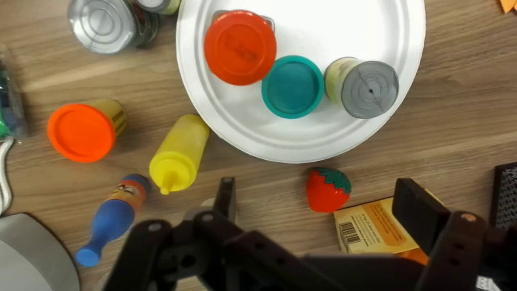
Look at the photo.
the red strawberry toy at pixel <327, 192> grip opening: 4.5 cm
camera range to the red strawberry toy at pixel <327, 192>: 29.4 cm
